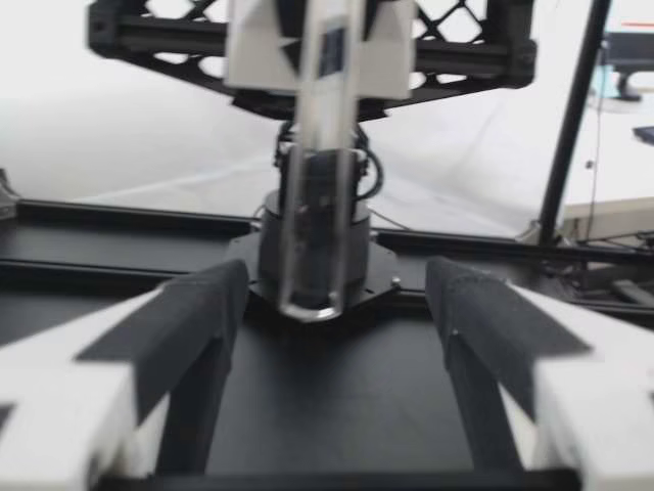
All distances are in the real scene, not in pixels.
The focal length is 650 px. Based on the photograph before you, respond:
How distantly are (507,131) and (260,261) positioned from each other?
416 millimetres

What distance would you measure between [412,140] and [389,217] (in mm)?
129

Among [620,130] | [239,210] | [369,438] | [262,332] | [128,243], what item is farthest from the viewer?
[620,130]

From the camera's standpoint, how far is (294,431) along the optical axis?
529 millimetres

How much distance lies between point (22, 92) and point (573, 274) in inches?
29.87

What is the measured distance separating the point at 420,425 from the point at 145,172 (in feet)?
1.96

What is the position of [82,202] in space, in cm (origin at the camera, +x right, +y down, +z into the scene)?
(-37.7, -5.7, 92.6)

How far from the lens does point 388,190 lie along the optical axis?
1031 millimetres

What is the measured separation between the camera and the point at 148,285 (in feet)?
2.35

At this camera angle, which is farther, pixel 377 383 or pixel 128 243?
pixel 128 243

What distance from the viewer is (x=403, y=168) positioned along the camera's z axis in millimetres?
1020

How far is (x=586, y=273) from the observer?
2.802 ft

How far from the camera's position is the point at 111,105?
899 millimetres

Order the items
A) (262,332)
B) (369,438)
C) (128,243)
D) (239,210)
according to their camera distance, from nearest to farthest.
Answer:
(369,438) → (262,332) → (128,243) → (239,210)

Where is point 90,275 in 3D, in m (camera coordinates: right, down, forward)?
(-0.282, 0.037, 0.715)

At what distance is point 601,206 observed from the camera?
977mm

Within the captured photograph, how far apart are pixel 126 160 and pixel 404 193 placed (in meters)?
0.42

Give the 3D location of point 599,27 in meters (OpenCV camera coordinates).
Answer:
(0.299, -0.255, 0.773)

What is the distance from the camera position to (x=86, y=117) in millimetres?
895

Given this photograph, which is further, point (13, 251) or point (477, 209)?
point (477, 209)

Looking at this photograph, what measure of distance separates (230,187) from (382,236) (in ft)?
0.89

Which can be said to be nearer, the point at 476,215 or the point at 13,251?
the point at 13,251

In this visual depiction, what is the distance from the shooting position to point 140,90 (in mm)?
902
